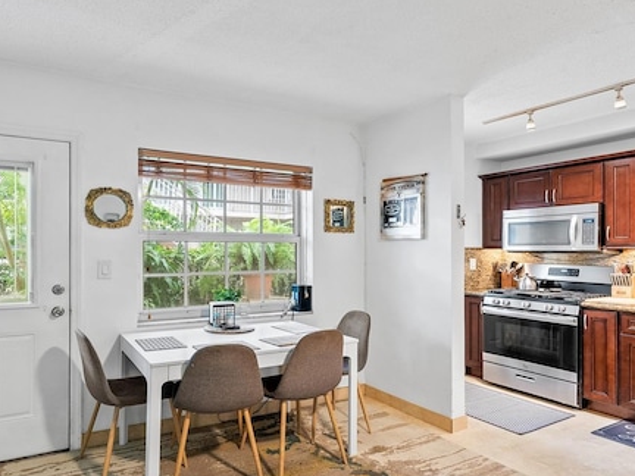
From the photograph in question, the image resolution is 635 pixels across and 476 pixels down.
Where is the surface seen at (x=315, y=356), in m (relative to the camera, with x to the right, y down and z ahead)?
(-0.02, 0.69, 2.72)

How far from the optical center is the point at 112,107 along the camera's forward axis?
3.06 meters

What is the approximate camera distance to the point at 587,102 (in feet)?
12.7

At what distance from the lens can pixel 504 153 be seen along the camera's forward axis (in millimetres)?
5111

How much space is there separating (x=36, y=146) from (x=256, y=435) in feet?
7.94

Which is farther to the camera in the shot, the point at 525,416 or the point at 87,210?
the point at 525,416

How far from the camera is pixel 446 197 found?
3594 millimetres

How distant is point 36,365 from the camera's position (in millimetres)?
2733

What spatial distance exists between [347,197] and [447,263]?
42.2 inches

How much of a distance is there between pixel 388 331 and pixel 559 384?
1508mm

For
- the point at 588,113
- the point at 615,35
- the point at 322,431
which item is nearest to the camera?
the point at 615,35

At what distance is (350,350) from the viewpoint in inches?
119

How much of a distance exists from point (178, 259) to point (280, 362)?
3.92ft

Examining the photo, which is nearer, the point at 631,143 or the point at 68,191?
the point at 68,191

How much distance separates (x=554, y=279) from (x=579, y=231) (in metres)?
0.71

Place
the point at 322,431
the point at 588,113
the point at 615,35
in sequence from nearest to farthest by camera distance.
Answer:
the point at 615,35, the point at 322,431, the point at 588,113

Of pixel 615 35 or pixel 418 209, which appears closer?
pixel 615 35

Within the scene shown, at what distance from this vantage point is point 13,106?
271 cm

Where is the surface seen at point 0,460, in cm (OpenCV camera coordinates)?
(-192, 135, 261)

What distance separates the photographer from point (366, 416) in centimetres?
337

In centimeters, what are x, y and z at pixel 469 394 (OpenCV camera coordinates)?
(136, 142, 438)

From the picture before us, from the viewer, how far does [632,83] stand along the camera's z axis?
340 centimetres

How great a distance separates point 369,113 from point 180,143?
5.29 feet
